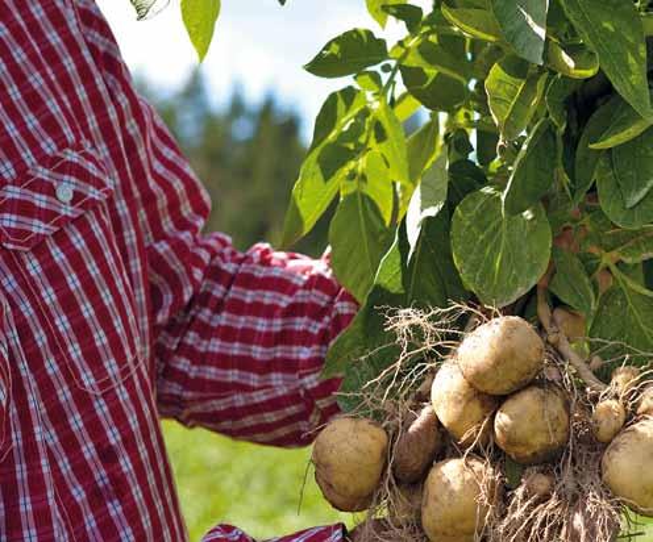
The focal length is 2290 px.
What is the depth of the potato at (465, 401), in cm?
138.9
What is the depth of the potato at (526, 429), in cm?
136.9
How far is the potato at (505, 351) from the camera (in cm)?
137.7
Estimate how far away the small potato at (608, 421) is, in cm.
137.0
